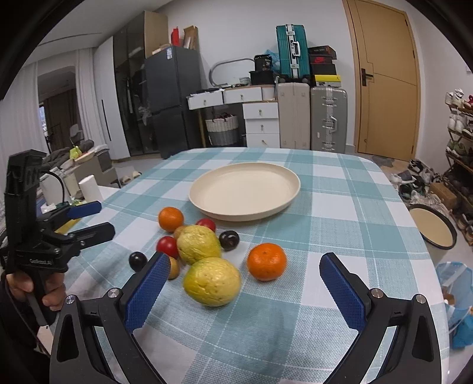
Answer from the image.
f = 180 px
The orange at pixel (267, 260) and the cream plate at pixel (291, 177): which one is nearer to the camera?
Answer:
The orange
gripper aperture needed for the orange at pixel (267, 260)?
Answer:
4.0 cm
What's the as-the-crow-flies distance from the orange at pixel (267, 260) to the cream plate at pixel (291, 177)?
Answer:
20.5 cm
